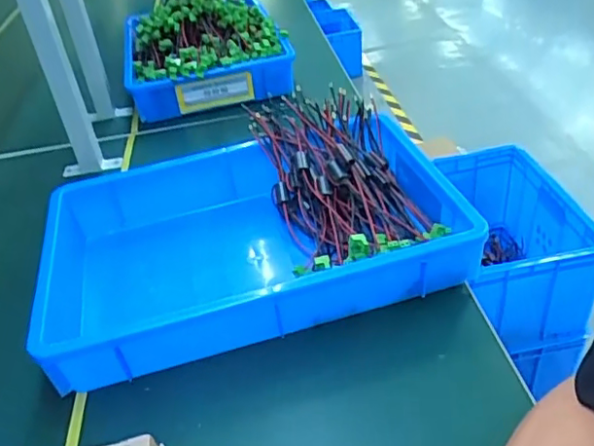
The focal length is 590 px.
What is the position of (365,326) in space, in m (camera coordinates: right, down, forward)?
(0.066, 0.100, 0.567)

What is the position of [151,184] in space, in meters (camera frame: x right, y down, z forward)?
(-0.175, -0.046, 0.711)

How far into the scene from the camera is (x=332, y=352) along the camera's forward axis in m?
0.55

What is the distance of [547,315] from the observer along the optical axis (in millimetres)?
1058

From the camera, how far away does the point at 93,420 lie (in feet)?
1.71

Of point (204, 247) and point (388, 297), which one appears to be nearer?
point (388, 297)

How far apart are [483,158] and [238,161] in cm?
69.2

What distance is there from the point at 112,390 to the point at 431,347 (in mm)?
295

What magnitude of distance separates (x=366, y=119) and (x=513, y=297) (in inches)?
19.73

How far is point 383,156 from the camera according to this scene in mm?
695

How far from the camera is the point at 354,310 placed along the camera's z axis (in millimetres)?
568

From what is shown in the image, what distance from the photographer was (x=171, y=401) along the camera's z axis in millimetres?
528

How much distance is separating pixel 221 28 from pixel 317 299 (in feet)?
1.72

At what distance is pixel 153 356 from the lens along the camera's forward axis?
0.53 metres

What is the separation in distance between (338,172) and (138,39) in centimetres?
48.1

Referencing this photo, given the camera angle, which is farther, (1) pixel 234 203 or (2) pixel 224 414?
(1) pixel 234 203

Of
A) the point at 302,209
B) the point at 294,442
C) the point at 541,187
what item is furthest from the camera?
the point at 541,187

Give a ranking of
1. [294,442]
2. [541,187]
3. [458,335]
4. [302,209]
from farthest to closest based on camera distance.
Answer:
[541,187]
[302,209]
[458,335]
[294,442]

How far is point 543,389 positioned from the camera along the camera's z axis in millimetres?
1112

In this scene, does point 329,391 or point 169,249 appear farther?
point 169,249

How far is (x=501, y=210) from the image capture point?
4.160 ft

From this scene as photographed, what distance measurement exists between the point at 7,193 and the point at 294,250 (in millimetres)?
480

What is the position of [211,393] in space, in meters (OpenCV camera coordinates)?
(-0.078, 0.155, 0.536)
